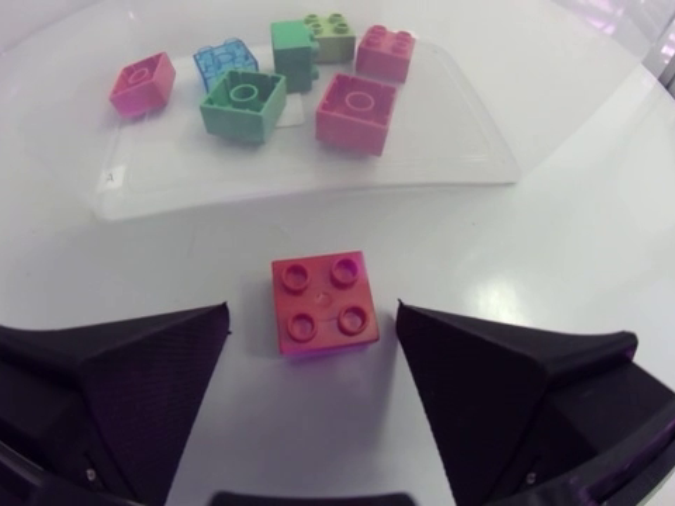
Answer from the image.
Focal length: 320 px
Input: Is the surface at (153, 17) farther from the camera than the surface at (333, 375), or is it the other way around? Return JSON.
Output: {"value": "surface at (153, 17)"}
Input: In terms of depth, which comes first from the camera: the surface at (287, 252) or the surface at (156, 383)? Return JSON.
Output: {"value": "surface at (156, 383)"}
Input: Camera distance of the surface at (335, 333)? I need it in inches. Return JSON.
Output: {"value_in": 4}
Input: how about the surface at (521, 219), is it farther than 3 inches from the camera
Return JSON.
Output: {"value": true}
Input: What's the depth to the surface at (400, 205)? I need it in inches. Return JSON.
Output: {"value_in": 6}
Input: Any idea how far the surface at (521, 219) is from the surface at (287, 252)? I need it in inches. Return JSON.
Output: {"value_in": 5}
Input: What is the direct line distance between the surface at (335, 333) and the surface at (400, 205)? I need it in inches. Return JSON.
Output: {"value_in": 3}
